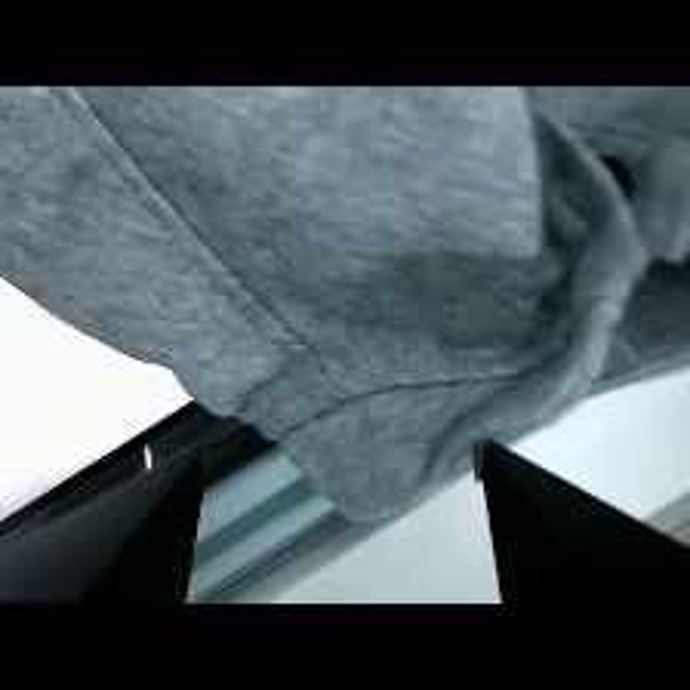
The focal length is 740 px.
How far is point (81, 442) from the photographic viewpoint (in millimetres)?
221

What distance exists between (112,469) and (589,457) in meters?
0.160

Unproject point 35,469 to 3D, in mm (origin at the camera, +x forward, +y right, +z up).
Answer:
(221, -86, -34)

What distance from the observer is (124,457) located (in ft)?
0.735

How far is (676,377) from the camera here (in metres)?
0.250

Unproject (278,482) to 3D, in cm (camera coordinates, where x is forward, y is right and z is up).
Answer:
(23.6, -1.4, -4.0)

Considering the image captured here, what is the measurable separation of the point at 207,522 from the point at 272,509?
21 mm

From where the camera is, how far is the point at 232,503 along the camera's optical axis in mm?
236

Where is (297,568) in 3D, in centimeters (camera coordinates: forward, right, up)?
(25.1, -0.8, -7.2)

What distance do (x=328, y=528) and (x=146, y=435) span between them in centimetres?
6.9

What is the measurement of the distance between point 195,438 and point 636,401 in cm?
14.8

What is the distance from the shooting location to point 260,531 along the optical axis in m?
0.243

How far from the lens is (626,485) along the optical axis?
264 millimetres

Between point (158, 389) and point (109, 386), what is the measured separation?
1.4 cm

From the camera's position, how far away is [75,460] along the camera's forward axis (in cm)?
22.2

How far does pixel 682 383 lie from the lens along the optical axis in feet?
0.826

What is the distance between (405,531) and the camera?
25.4 centimetres

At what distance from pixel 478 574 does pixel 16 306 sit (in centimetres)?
17.9
